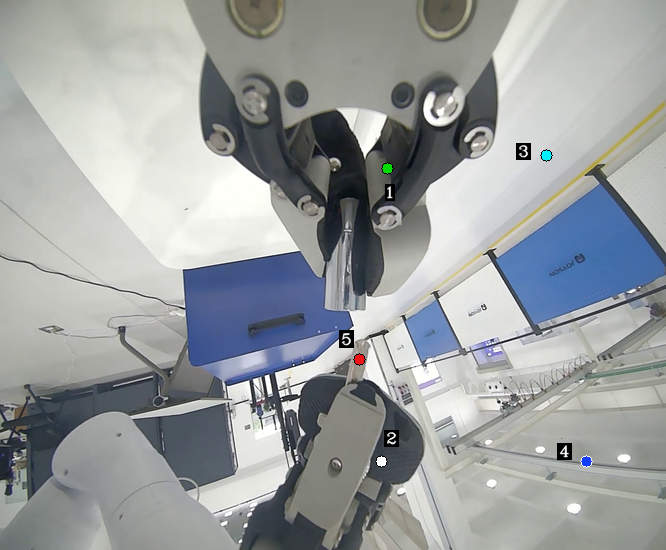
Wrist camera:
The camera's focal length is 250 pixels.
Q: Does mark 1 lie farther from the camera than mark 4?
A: no
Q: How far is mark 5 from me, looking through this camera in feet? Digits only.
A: 0.4
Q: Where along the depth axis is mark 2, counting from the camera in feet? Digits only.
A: 0.4
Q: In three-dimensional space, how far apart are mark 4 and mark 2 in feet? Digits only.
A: 21.1
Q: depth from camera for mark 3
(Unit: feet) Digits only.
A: 5.6
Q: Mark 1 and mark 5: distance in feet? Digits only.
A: 0.3
